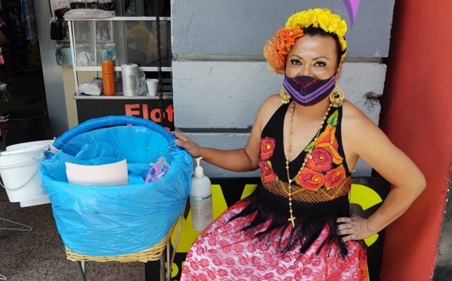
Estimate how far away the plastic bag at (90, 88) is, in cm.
306.4
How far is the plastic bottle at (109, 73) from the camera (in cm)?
308.6
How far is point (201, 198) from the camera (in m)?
1.860
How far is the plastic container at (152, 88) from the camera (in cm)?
296.9
